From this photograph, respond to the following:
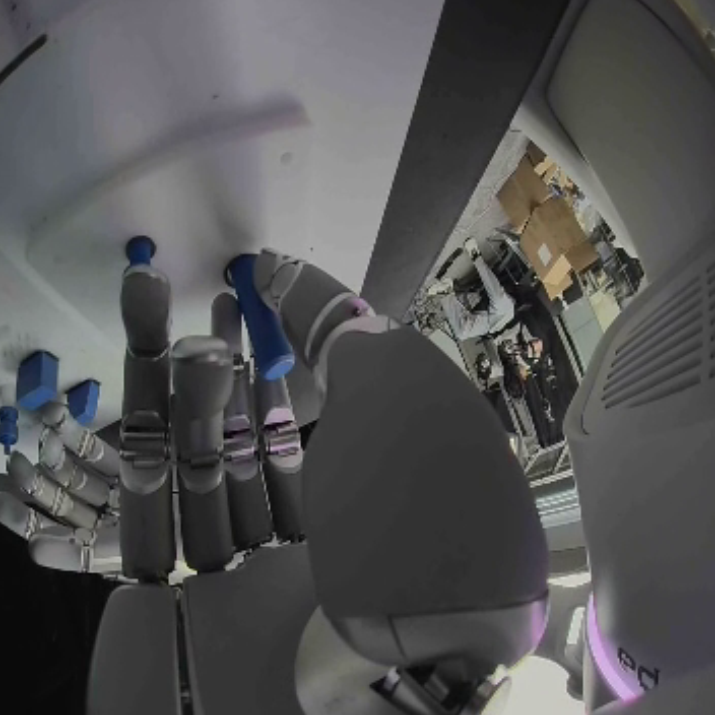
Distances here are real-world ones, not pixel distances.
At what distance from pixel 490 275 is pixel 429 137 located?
2.35m

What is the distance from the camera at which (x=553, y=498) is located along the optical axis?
2.59m

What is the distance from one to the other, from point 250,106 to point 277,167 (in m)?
0.02

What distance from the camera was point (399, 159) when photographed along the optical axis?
12.3cm

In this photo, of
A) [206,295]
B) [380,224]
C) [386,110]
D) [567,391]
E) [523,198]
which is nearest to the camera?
[386,110]

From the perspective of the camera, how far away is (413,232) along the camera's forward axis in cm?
18.9

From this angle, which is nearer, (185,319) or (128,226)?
(128,226)

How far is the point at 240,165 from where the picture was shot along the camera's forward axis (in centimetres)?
8.1

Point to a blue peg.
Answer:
(263, 317)

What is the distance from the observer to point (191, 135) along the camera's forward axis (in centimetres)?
6.7

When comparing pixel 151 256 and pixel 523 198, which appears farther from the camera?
pixel 523 198

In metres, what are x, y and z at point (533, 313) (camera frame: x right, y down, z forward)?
(1.628, -0.337, 2.260)

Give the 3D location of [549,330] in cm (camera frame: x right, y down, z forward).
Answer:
(177.8, -22.2, 220.9)

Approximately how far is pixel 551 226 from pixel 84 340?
2208mm

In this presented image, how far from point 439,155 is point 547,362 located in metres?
2.71

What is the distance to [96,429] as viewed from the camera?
15.6 cm

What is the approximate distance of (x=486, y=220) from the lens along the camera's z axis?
6.919ft

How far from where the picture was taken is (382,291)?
24.1cm
